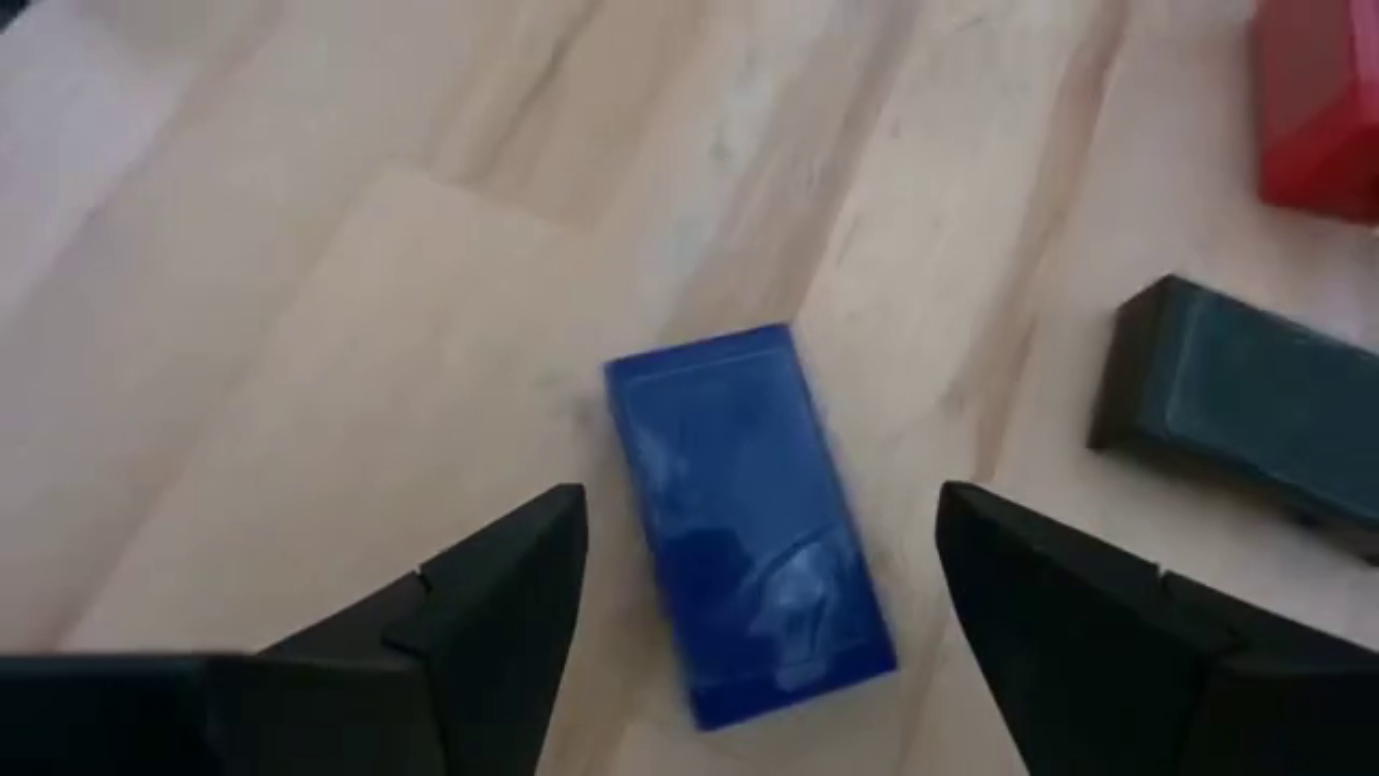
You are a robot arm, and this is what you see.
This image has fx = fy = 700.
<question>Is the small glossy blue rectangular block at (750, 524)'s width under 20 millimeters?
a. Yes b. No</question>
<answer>b</answer>
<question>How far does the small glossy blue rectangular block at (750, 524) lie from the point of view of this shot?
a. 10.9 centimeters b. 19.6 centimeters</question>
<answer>a</answer>
